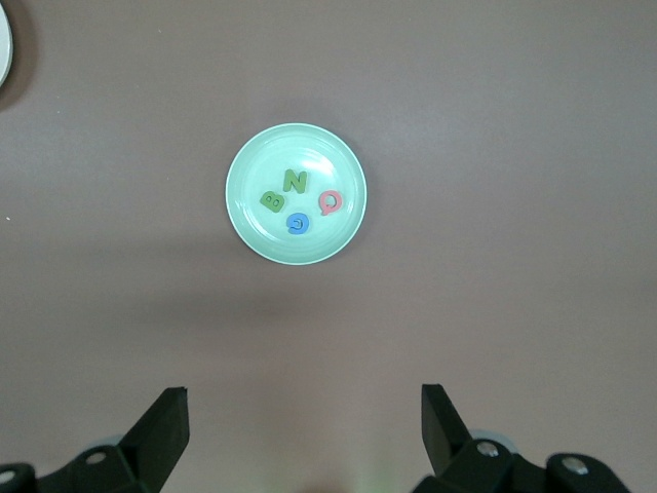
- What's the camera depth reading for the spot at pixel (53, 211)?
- 581 millimetres
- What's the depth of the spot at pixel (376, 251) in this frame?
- 597 millimetres
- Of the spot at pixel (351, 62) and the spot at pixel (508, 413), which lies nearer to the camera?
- The spot at pixel (351, 62)
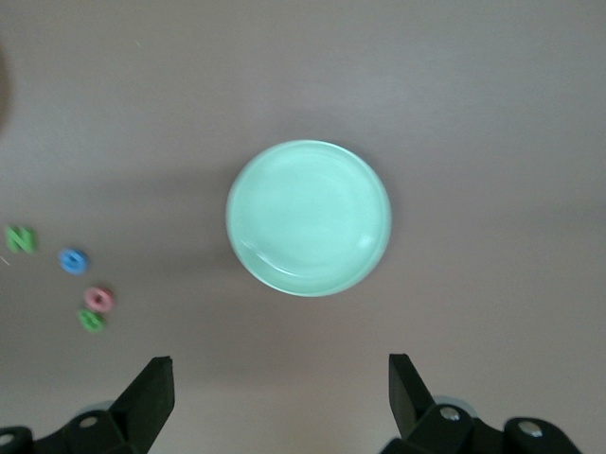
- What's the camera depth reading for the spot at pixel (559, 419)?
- 541 millimetres
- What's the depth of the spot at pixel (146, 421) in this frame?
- 124 millimetres
